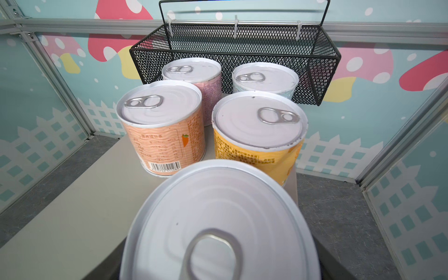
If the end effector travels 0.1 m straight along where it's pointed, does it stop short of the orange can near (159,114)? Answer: No.
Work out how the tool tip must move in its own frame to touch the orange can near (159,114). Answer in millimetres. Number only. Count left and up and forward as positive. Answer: (+49, +42, +64)
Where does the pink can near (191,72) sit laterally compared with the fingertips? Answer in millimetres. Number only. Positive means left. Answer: +33
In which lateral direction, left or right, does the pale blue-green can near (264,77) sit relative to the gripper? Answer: right
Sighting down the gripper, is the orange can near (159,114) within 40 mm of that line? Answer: No.
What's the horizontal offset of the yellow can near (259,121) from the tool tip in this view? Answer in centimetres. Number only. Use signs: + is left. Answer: -3
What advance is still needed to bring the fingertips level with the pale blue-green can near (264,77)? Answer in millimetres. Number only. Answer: 127
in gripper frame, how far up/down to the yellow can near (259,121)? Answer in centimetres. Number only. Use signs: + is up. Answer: +4
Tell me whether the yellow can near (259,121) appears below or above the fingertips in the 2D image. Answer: Above.
